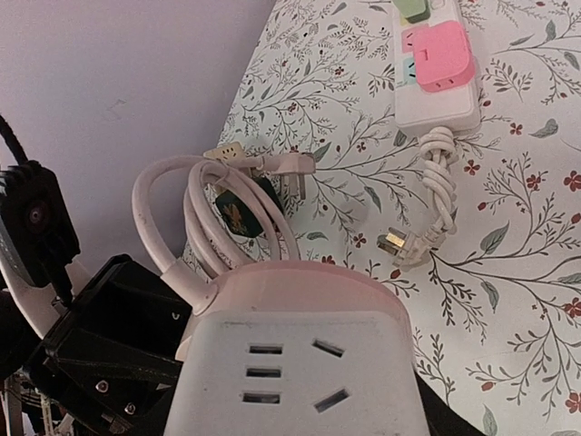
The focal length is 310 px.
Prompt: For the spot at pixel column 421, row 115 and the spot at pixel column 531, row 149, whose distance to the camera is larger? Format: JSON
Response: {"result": "spot at pixel column 421, row 115"}

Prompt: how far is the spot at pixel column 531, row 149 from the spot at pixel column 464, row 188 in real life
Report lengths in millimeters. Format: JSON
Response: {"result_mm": 71}

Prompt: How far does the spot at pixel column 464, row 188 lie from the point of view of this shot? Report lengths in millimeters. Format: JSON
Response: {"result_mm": 240}

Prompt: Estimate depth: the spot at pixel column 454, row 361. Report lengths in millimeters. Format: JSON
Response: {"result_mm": 213}

